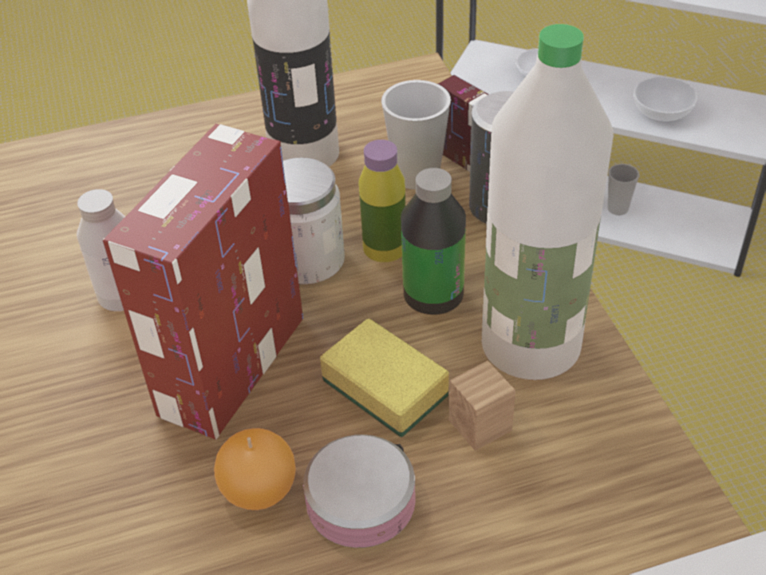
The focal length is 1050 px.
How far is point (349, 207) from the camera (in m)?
1.070
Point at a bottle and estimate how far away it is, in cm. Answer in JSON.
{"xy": [433, 245], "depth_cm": 89.9}
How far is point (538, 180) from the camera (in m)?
0.749
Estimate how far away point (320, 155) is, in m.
1.098
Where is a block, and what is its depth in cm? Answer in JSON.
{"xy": [481, 405], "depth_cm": 81.8}
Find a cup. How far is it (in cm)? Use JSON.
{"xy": [417, 132], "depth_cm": 102.4}
